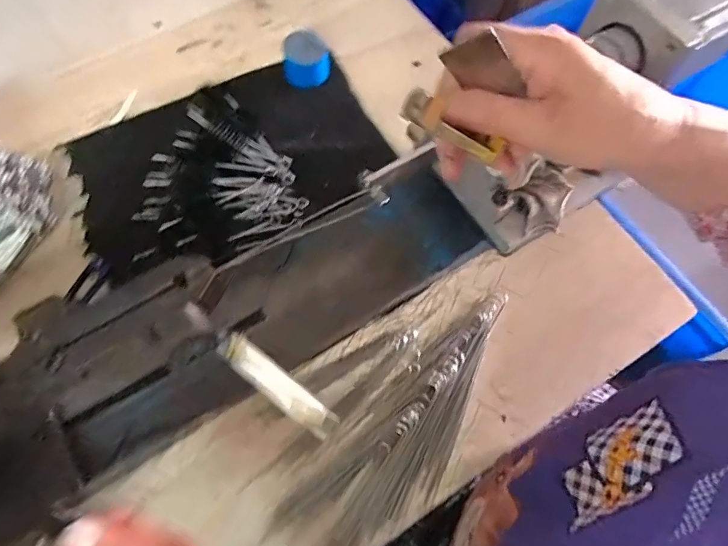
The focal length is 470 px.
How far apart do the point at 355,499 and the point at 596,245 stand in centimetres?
34.0

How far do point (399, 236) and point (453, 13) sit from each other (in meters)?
1.398

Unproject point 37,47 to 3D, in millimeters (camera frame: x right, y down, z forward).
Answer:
(-355, -245, 509)

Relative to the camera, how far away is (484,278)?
47.0 centimetres

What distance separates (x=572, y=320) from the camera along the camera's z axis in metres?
0.460

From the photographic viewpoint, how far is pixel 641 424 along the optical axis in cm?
25.0

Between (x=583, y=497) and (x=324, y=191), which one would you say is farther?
(x=324, y=191)

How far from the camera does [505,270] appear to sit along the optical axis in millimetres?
471

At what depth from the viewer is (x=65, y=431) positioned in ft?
1.132

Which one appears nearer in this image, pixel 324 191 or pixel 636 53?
pixel 636 53

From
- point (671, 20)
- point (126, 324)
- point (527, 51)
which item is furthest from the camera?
point (671, 20)

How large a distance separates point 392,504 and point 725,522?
0.257 m

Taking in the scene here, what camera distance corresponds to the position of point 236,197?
0.456m

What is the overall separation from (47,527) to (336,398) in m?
0.238

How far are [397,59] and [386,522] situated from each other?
50.4 cm

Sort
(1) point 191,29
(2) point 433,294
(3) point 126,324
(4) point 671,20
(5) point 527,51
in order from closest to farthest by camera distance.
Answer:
(5) point 527,51, (3) point 126,324, (4) point 671,20, (2) point 433,294, (1) point 191,29

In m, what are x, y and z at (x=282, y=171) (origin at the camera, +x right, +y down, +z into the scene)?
(-0.085, -0.106, 0.489)

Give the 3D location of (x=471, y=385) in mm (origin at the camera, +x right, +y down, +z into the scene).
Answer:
(97, 102, 430)

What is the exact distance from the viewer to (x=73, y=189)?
0.476m

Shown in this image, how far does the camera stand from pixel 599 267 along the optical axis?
480mm

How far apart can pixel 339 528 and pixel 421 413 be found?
11.4 centimetres

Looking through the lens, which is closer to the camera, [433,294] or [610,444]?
[610,444]

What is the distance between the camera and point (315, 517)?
38.5cm
